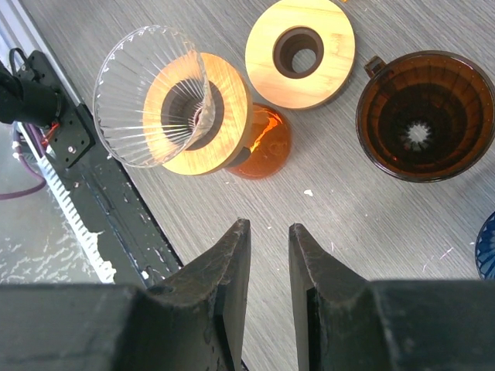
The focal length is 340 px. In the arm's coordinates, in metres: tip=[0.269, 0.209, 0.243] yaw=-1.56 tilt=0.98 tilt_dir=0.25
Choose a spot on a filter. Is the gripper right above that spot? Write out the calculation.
Filter: pixel (152, 111)
Where the gripper would land: (341, 219)
Gap right in the picture ≈ -0.129 m
Gap up in the picture ≈ 0.089 m
Picture right, in the arm's axes = (cos(yaw), sin(yaw)) = (cos(-1.56), sin(-1.56)) = (0.011, -1.000)
Picture up, in the arm's axes = (-sin(yaw), cos(yaw)) = (1.000, 0.011)
Move = gap right × picture right + gap up × picture up = -0.129 × (0.011, -1.000) + 0.089 × (1.000, 0.011) = (0.088, 0.130) m
Goal = tip + move = (0.269, 0.209) + (0.088, 0.130) = (0.357, 0.339) m
Length of the move = √(0.088² + 0.130²) = 0.157 m
Lined up (within 0.02 m)? 0.157 ≥ 0.02, so no
